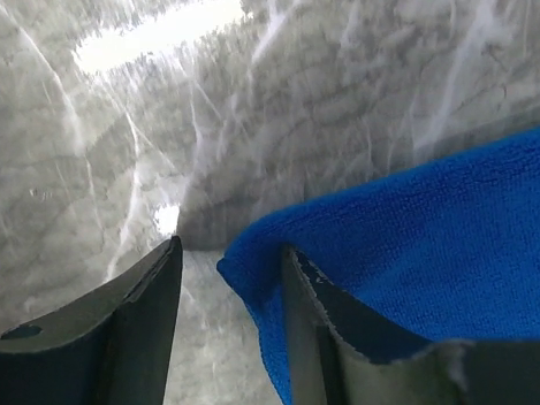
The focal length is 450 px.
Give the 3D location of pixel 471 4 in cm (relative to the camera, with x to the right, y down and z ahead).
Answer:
(5.4, -5.3, 12.1)

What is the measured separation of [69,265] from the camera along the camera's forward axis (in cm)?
16.0

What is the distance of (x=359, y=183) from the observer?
0.143m

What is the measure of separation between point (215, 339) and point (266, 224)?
5.5cm

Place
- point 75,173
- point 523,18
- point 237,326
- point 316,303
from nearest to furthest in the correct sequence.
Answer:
point 316,303, point 523,18, point 75,173, point 237,326

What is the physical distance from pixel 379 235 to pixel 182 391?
0.344 feet

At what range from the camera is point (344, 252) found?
15.0 centimetres

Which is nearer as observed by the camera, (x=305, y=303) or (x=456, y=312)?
(x=305, y=303)

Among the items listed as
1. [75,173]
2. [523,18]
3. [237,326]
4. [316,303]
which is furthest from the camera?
[237,326]

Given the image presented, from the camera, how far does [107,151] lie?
0.142 metres

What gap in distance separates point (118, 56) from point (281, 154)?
0.057 metres

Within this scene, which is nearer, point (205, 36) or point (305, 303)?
point (305, 303)

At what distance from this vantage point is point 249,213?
0.149 m

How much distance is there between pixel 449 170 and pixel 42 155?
128mm

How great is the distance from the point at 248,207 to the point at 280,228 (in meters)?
0.013

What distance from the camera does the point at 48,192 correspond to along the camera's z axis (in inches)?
5.85

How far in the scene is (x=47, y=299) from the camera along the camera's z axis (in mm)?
167

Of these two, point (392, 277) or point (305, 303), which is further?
point (392, 277)

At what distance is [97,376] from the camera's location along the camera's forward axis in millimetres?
70

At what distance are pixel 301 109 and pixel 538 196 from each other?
0.076 meters

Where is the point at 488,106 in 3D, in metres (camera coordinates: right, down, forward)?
(0.063, -0.028, 0.132)

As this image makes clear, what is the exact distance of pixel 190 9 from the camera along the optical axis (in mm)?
124

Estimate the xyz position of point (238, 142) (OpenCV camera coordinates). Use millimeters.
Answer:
(-10, -19, 139)
